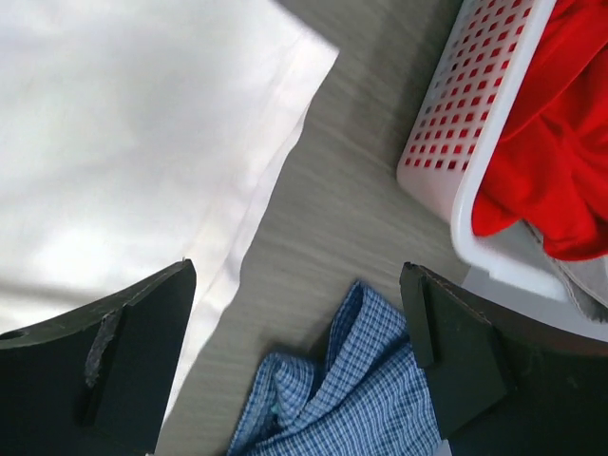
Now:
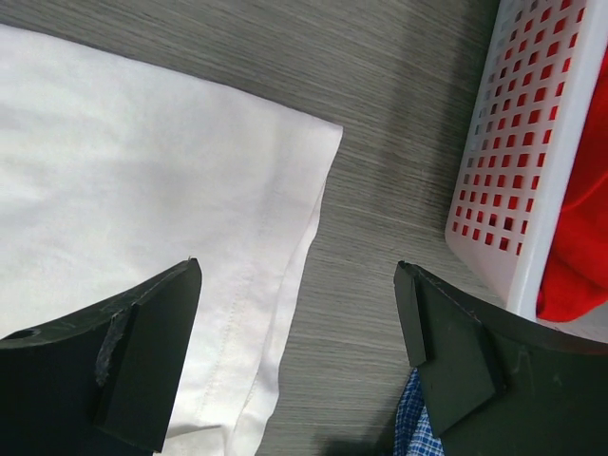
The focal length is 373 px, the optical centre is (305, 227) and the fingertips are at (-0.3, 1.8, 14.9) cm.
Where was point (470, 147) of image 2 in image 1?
[429, 98]
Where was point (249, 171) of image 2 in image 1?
[250, 68]
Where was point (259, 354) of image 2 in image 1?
[230, 243]
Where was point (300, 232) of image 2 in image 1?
[283, 137]
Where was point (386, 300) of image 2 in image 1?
[340, 220]
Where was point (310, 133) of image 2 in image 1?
[311, 47]
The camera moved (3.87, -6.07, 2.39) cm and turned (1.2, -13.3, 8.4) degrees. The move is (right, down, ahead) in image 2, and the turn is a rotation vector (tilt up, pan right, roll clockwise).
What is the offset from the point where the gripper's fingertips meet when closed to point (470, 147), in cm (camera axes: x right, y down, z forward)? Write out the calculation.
Same point in image 1: (429, 98)
Lens distortion: small
Without the rotation = (429, 98) rotated by (-1.2, 13.3, -8.4) degrees = (510, 68)
Shift in y = 68 − 147 = -79 px
Pixels from centre = 68 − 227 = -159 px
Depth = (focal length × move down − pixels from centre × move ahead) / shift = (373 × (-6.07) − (-159) × 2.39) / (-79) = (-2264.11 − (-380.01)) / (-79) = -1884.1 / (-79) = 23.8 cm
Right of the camera = (x − centre x) × depth / focal length = (470 − 305) × 23.8 / 373 = 10.5 cm
Down from the camera = (y − centre y) × depth / focal length = (147 − 227) × 23.8 / 373 = -5.1 cm
Offset = (right, down, depth) − fingertips = (10.5, -5.1, 23.8) − (-0.3, 1.8, 14.9) = (10.8, -6.9, 8.9) cm
Between the fingers? no
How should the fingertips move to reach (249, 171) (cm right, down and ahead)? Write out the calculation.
Same point in image 1: (250, 68)
Lens distortion: small
Without the rotation = (250, 68) rotated by (-1.2, 13.3, -8.4) degrees = (315, 83)
Shift in y = 83 − 171 = -88 px
Pixels from centre = 83 − 227 = -144 px
Depth = (focal length × move down − pixels from centre × move ahead) / shift = (373 × (-6.07) − (-144) × 2.39) / (-88) = (-2264.11 − (-344.16)) / (-88) = -1919.95 / (-88) = 21.8 cm
Right of the camera = (x − centre x) × depth / focal length = (249 − 305) × 21.8 / 373 = -3.3 cm
Down from the camera = (y − centre y) × depth / focal length = (171 − 227) × 21.8 / 373 = -3.3 cm
Offset = (right, down, depth) − fingertips = (-3.3, -3.3, 21.8) − (-0.3, 1.8, 14.9) = (-3.0, -5.1, 6.9) cm
Between the fingers? no
